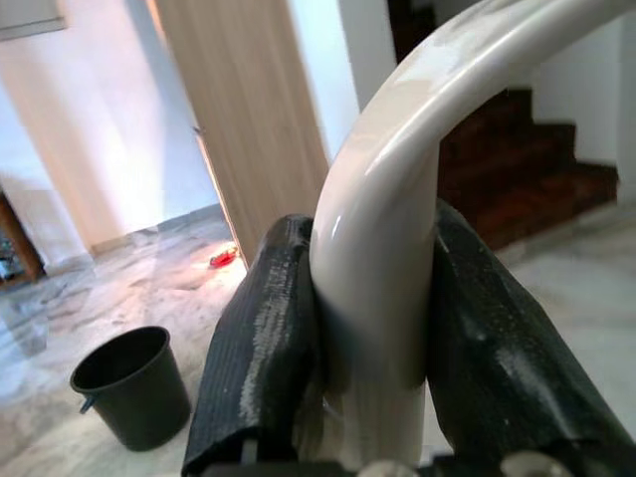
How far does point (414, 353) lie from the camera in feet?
0.230

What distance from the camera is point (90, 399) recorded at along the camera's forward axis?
3.295 feet

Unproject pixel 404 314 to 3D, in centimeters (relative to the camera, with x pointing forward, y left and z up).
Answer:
(6.5, -1.4, -1.2)

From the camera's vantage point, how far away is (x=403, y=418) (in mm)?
79

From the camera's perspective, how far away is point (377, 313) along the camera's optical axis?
0.211 feet

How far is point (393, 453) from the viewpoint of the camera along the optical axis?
0.083 m

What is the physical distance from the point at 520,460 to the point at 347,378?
1.52 inches

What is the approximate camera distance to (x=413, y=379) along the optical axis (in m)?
0.074

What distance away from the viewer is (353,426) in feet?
0.258

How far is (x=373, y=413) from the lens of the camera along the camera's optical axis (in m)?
0.076

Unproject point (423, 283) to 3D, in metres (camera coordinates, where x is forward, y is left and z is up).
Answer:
(0.065, -0.017, -0.007)

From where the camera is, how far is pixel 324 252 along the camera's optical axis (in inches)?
2.50

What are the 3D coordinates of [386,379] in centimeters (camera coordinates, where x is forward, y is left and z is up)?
(7.2, -1.2, -2.5)

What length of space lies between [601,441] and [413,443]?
34 millimetres
